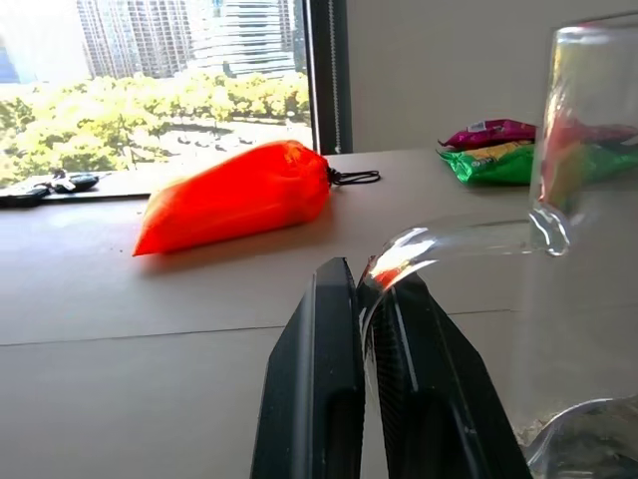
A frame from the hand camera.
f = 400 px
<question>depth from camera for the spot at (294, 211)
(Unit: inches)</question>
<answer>13.1 inches.</answer>
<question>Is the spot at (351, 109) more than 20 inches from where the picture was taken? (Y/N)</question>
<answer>Y.</answer>
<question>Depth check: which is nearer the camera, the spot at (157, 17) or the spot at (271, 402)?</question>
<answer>The spot at (271, 402).</answer>
